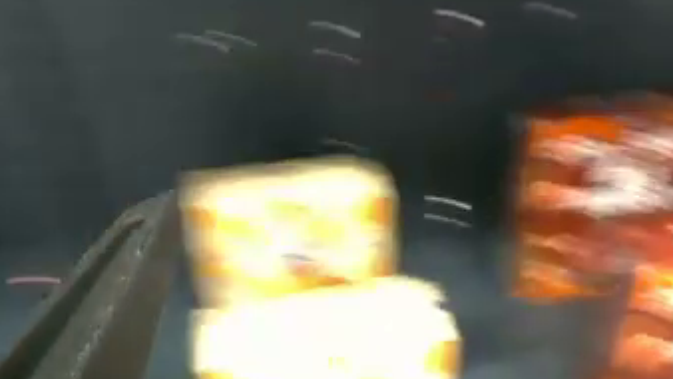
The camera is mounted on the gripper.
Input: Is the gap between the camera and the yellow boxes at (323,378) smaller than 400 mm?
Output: Yes
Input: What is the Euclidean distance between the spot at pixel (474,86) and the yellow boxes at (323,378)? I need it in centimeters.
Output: Roughly 29.3 cm.
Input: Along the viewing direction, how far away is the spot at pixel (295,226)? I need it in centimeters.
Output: Somewhere near 43.5 cm.
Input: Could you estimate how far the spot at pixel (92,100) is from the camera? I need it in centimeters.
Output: Looks like 48.9 cm.
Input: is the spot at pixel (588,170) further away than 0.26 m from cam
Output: Yes
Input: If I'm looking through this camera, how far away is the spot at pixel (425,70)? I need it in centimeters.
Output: The depth is 51.2 cm.
